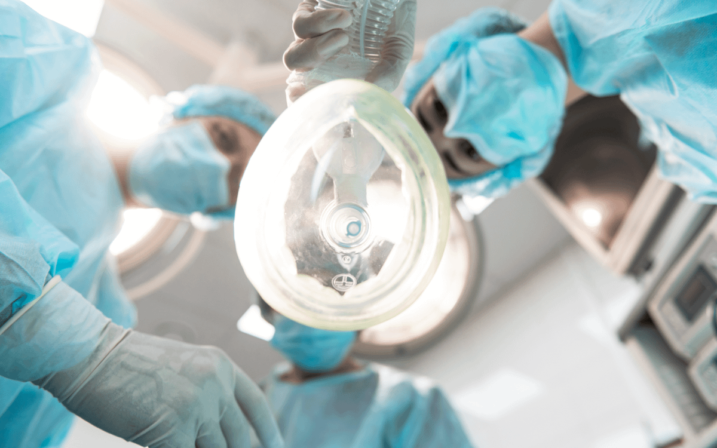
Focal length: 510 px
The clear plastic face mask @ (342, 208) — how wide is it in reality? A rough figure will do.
0.11 m
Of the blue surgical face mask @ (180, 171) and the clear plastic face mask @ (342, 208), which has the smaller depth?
the clear plastic face mask
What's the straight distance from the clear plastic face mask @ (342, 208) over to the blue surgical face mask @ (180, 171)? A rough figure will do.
0.41 m
